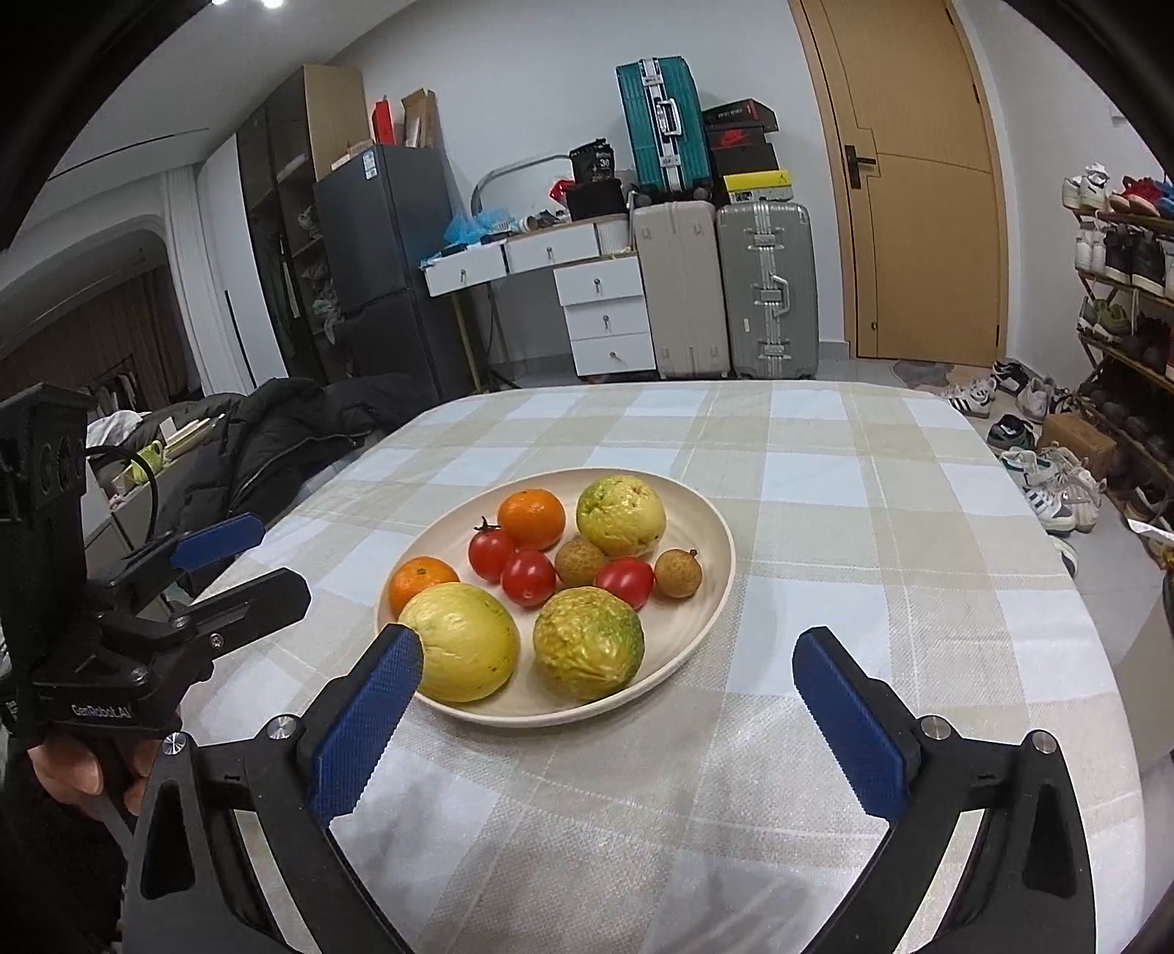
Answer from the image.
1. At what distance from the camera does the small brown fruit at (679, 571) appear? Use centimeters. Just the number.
22.3
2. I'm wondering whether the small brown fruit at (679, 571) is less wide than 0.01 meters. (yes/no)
no
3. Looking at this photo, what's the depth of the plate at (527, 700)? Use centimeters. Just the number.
19.4
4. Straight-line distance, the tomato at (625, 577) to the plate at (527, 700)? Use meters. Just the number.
0.078
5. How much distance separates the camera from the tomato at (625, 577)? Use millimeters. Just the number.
226
